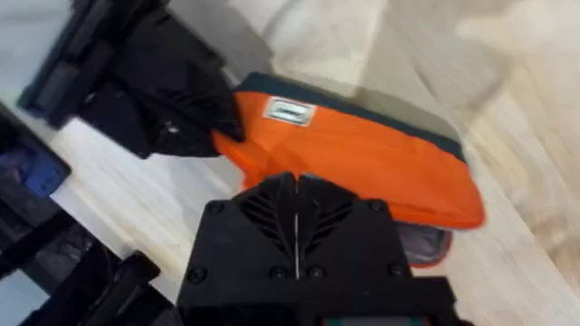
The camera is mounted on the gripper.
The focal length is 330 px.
(1) For this photo, is the surface at (140, 119) or the surface at (347, 88) closer to the camera? Reply in plain English.
Solution: Should be the surface at (140, 119).
(2) The surface at (101, 217) to the surface at (512, 40), how far? Reply in plain English.
Solution: 48.8 cm or so.
(3) At what distance from the camera does the surface at (101, 217) appear? Reply in plain English.
Solution: 43.5 cm from the camera.
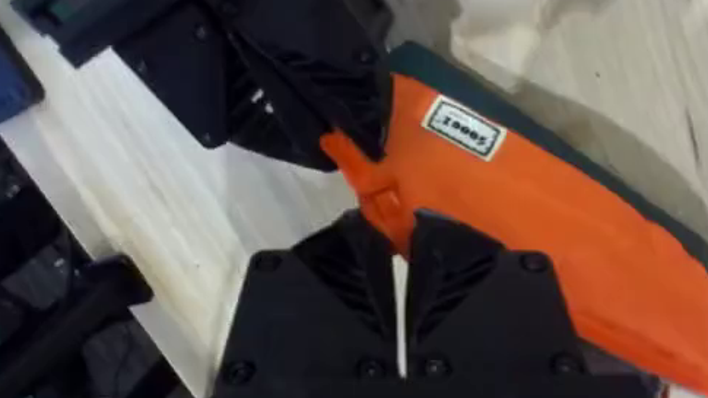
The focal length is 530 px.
(4) The surface at (609, 64) to the surface at (453, 194), how far? Reply in plain English.
Solution: 10.6 cm or so.
(5) At what distance from the camera does the surface at (537, 95) appear? Reply in plain English.
Solution: 27.2 cm from the camera.
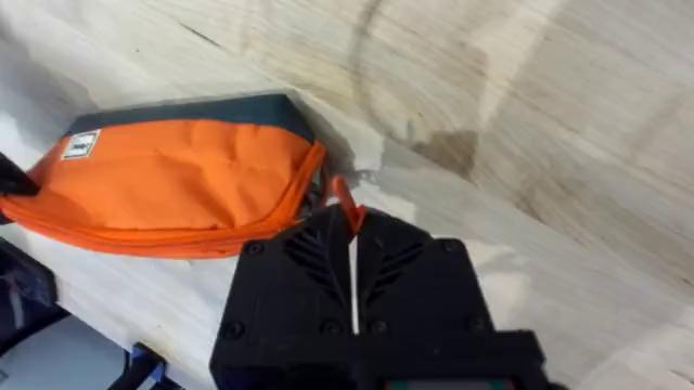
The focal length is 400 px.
(6) The surface at (167, 252) to the surface at (287, 117), how far? Reply in plain English.
Solution: 10.3 cm or so.
(7) At what distance from the camera does the surface at (235, 206) appear? Reply in plain English.
Solution: 21.1 cm from the camera.
